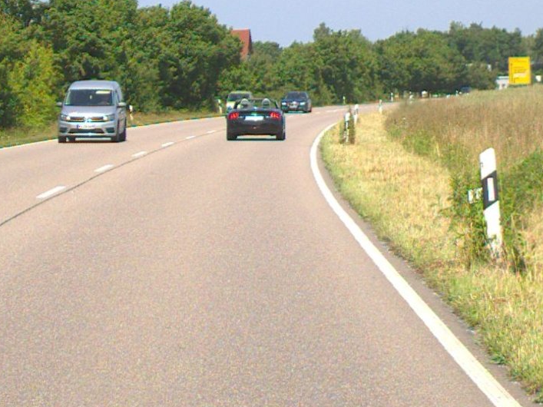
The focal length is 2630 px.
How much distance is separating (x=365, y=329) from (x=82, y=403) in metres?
4.12

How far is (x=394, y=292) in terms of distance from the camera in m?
19.2

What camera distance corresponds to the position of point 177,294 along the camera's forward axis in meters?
18.8

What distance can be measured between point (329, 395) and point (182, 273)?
815cm

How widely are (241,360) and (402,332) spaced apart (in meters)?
1.91

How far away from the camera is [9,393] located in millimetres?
12933

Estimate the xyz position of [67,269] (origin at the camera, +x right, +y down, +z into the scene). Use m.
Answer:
(-1.64, 0.53, 21.19)

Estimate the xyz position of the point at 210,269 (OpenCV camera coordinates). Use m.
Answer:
(-0.49, 0.53, 21.31)

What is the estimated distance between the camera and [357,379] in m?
13.6

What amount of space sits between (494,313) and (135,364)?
3.40m

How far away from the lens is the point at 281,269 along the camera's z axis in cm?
2149

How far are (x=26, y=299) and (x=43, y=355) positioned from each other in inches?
146

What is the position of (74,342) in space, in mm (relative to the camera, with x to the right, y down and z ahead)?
(-1154, 805, 15403)

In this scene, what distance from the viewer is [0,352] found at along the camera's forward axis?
1475cm

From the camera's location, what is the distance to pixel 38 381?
44.1 feet

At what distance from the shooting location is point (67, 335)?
15.8m

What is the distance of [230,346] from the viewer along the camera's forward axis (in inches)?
604
